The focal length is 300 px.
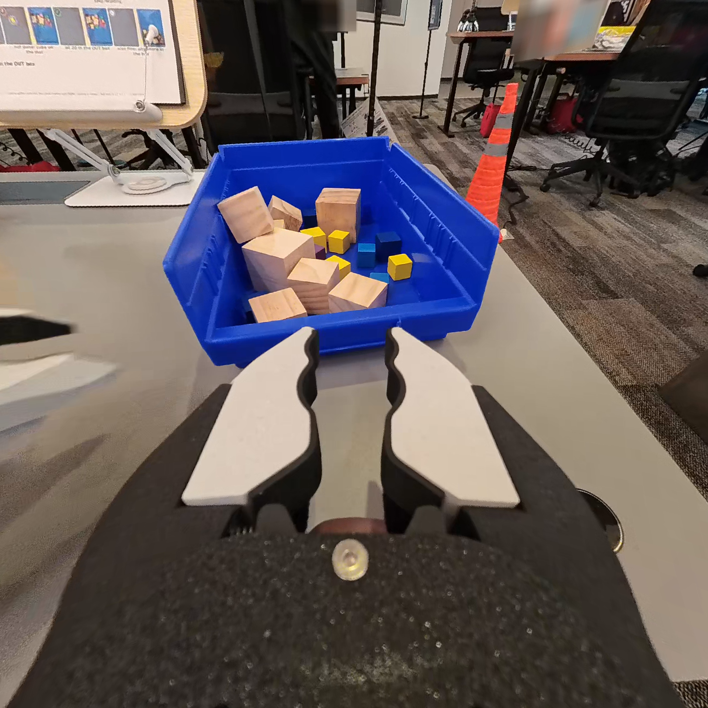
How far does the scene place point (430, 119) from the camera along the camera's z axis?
432.4cm

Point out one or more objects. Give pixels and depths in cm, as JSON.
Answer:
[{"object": "blue box", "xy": [337, 337], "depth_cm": 22.2}, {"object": "white stand", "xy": [134, 184], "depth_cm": 53.8}, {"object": "orange traffic cone", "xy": [494, 160], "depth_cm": 157.8}, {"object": "grey table", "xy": [536, 383], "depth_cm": 23.8}]

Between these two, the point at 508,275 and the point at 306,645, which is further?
the point at 508,275

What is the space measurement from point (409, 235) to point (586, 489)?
273 millimetres

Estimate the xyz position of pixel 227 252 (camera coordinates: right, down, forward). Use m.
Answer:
(-0.119, -0.096, 0.280)

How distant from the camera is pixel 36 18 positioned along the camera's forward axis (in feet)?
1.196

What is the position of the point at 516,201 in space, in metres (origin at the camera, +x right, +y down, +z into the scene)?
(1.200, -1.132, 2.199)

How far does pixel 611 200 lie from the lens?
2218mm

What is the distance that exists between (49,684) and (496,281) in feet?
1.252

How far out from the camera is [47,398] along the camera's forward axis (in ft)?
0.403

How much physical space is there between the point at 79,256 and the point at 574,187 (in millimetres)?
3179

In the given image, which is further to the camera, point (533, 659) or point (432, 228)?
point (432, 228)

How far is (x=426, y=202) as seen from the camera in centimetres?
28.9

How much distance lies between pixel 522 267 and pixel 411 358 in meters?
1.816

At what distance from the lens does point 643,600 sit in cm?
14.7

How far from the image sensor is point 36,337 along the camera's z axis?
0.524 ft

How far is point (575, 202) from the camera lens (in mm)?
2194

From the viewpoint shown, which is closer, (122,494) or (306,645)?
(306,645)
